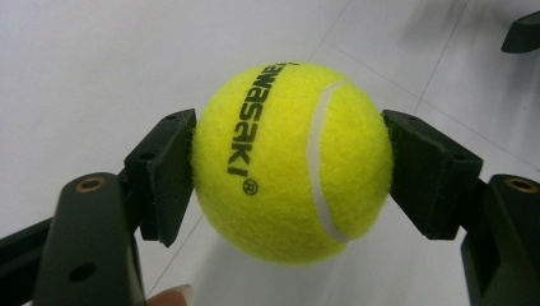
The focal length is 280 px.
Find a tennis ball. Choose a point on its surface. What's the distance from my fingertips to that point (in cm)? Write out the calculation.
Where the fingertips would meet: pixel (282, 141), depth: about 10.8 cm
Tennis ball: pixel (291, 158), depth: about 7.6 cm
Forward = object depth - fingertip depth = 7.6 - 10.8 = -3.2 cm
Right of the fingertips: about 0.1 cm
Down from the fingertips: about 0.6 cm
Distance = sqrt(forward^2 + right^2 + down^2) = sqrt((-3.2)^2 + 0.1^2 + 0.6^2) = 3.3 cm
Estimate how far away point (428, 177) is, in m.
0.083
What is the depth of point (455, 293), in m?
0.180
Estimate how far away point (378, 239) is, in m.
0.184
